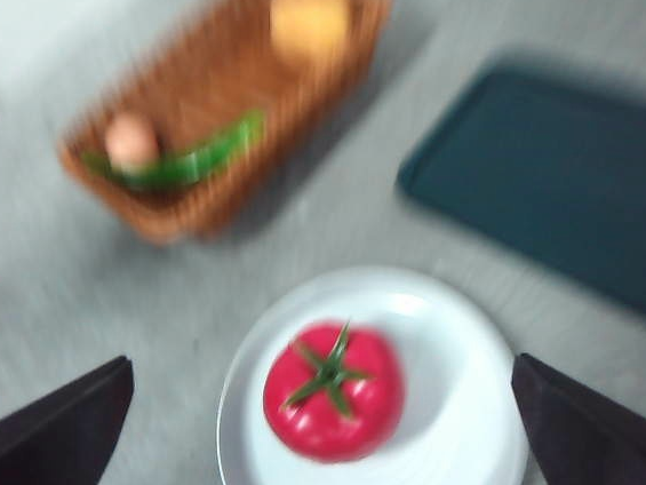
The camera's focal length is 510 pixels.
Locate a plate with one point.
(451,341)
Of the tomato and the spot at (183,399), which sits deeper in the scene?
The spot at (183,399)
